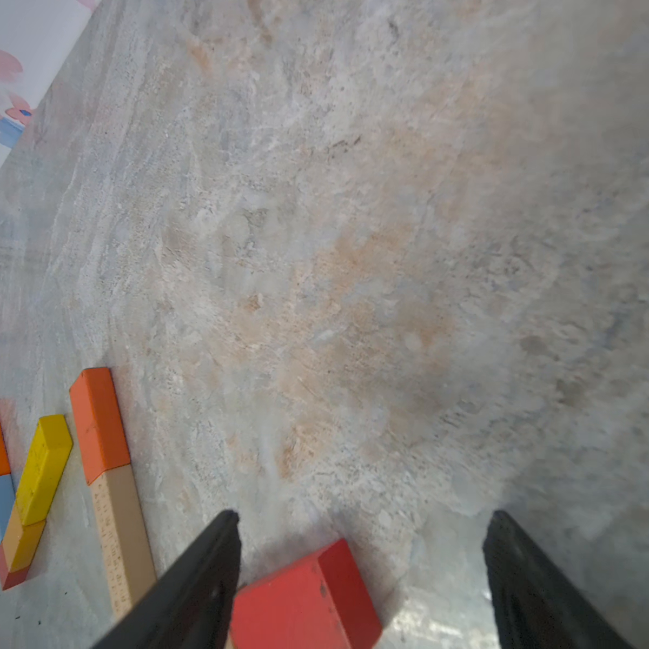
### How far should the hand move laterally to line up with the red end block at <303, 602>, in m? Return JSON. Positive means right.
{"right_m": -0.021}

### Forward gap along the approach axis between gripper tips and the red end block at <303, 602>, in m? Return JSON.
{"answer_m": 0.007}

